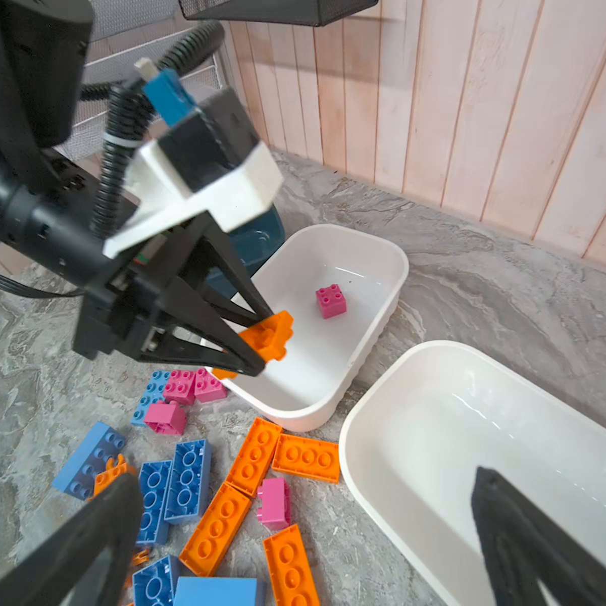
If a perception system reported the blue lego seen at 102,445's side relative to the gripper in the camera view with left and right swapped by a bug, which side would it report, left or right?
1) right 2) left
1)
Would a leftward sideways sweep of the gripper, in the camera's view, be the direction that could clip the blue lego seen at 102,445?
1) no 2) yes
2)
The white rounded plastic tub seen at 449,415 would fall on which page of a book spread, left or right, if the image is printed mirrored?
1) left 2) right
1)
Which direction, left or right, would you tug the white rounded plastic tub seen at 449,415 to get it nearer the middle of the image?
1) right 2) left
2)
